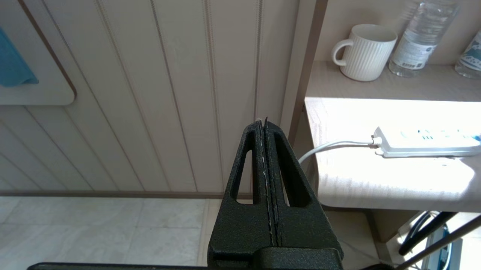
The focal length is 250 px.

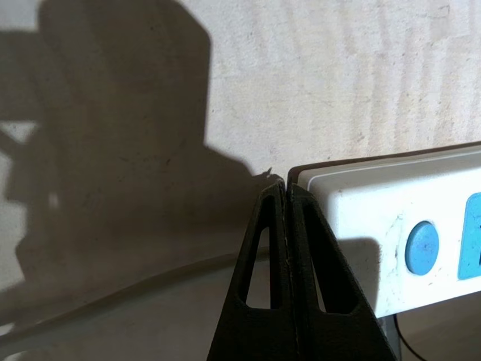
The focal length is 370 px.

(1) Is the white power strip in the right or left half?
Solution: right
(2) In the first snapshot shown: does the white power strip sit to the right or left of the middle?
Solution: right
